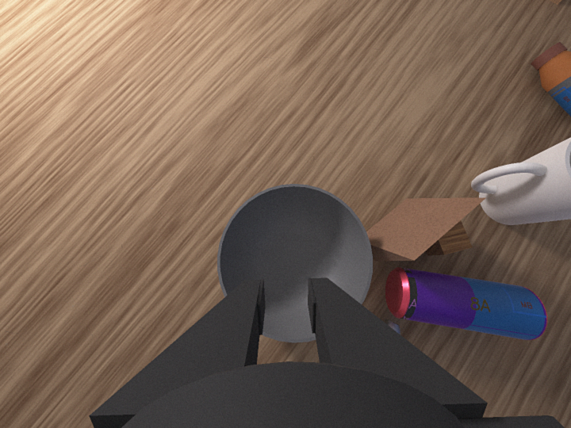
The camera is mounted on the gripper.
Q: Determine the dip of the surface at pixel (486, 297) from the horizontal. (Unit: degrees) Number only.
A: 21
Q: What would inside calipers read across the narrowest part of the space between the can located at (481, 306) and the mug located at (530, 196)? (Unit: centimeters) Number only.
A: 7.3
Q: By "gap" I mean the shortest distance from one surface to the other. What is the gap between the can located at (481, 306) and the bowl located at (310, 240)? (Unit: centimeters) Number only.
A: 3.6
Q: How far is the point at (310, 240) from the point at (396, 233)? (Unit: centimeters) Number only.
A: 9.9
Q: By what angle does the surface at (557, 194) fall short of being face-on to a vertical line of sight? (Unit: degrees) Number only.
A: 87
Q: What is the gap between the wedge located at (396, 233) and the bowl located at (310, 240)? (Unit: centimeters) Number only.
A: 1.4
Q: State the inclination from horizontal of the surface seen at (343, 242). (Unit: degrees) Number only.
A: 51
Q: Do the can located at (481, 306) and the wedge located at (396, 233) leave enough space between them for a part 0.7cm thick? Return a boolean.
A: true
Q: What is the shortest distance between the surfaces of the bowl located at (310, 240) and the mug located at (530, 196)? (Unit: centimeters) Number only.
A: 14.0
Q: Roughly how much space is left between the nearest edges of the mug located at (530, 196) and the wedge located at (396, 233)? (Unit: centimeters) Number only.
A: 4.6
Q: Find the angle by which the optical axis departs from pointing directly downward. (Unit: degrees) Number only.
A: 13
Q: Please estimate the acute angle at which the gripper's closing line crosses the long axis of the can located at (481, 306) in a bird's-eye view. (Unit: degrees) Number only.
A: 10
